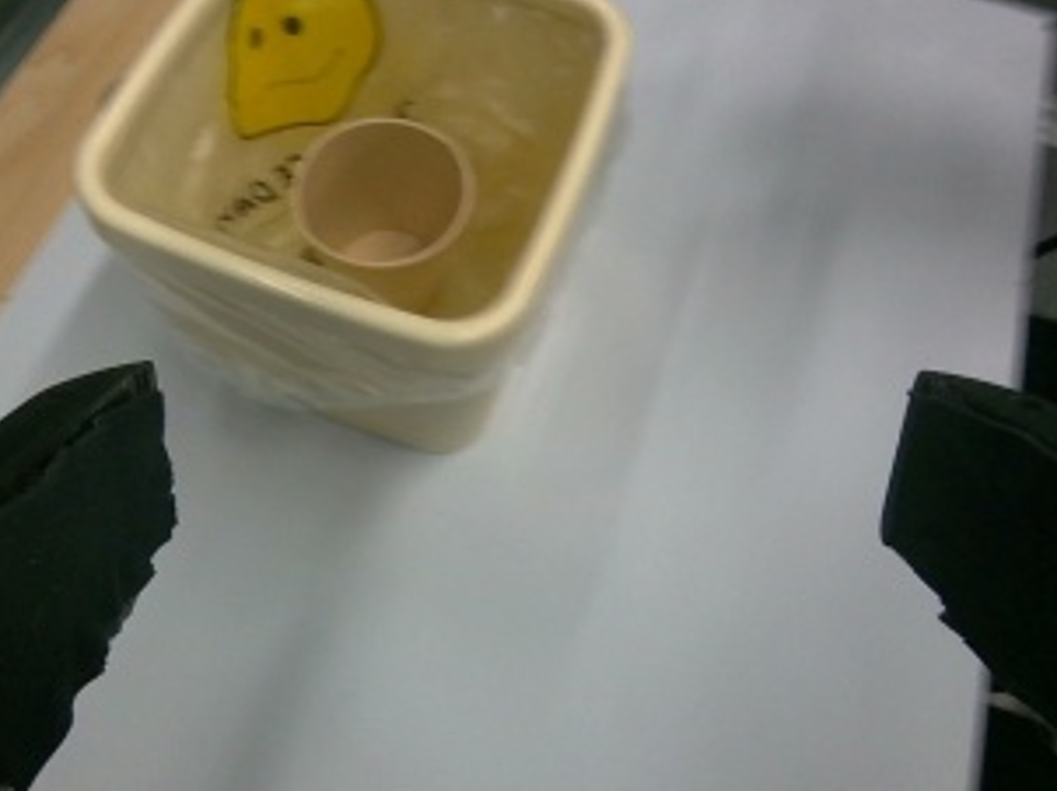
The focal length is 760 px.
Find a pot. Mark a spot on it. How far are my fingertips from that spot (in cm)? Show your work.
Where the fingertips would meet: at (519, 422), depth ≈ 11.4 cm
Pot: at (414, 362), depth ≈ 24.3 cm
Forward = object depth − fingertip depth = 24.3 − 11.4 = 12.9 cm
Right of the fingertips ≈ -2.3 cm
Down from the fingertips ≈ -1.1 cm
Distance = √(forward² + right² + down²) = √(12.9² + (-2.3)² + (-1.1)²) = 13.1 cm
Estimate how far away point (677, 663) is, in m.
0.333
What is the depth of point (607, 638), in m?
0.336
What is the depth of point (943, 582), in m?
0.084
